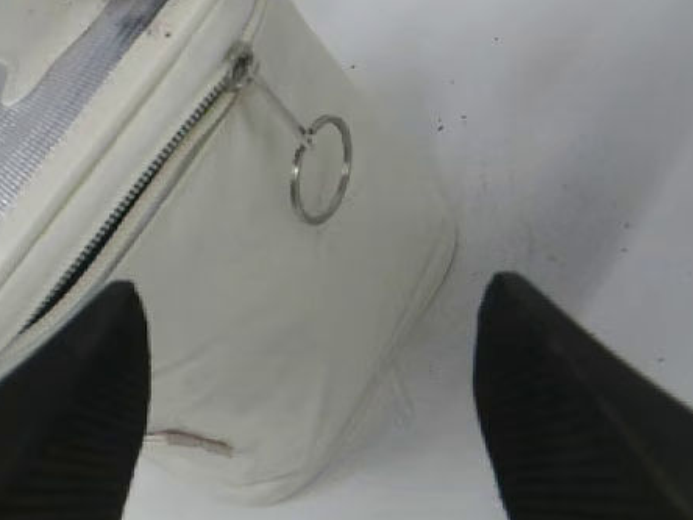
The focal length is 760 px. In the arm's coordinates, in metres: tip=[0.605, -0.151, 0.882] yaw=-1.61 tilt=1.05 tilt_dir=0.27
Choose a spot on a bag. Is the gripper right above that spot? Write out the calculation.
Bag: at (287, 320)
Going straight down, the gripper lands at: (549, 493)
Offset right in the image ~ -0.060 m
Offset up in the image ~ 0.048 m
Image right, in the arm's axes = (cos(yaw), sin(yaw)) = (cos(-1.61), sin(-1.61)) = (-0.039, -0.999)
Image up, in the arm's axes = (-sin(yaw), cos(yaw)) = (0.999, -0.039)
Move = offset right * image right + offset up * image up = -0.060 * (-0.039, -0.999) + 0.048 * (0.999, -0.039) = (0.050, 0.058) m
Target = tip + move = (0.605, -0.151) + (0.050, 0.058) = (0.655, -0.093) m
Length of the move = sqrt(0.050**2 + 0.058**2) = 0.077 m
Lined up (within 0.02 m)? 0.077 >= 0.02, so no
